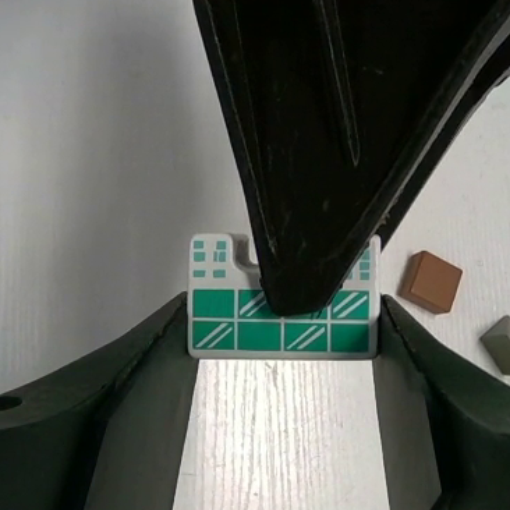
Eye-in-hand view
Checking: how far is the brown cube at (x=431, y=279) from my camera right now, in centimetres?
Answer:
33.0 centimetres.
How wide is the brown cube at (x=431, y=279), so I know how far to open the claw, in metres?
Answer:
0.033 metres.
